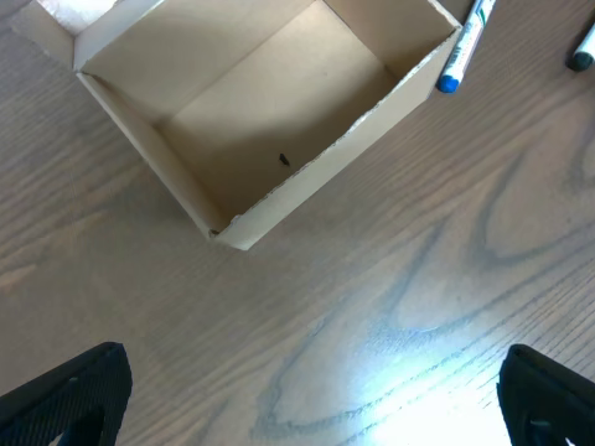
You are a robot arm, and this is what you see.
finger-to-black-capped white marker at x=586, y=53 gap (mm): 349
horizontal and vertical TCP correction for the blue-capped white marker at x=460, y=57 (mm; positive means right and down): (119, -51)
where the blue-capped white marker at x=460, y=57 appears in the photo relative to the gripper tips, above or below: above
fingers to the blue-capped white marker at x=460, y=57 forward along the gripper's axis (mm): 272
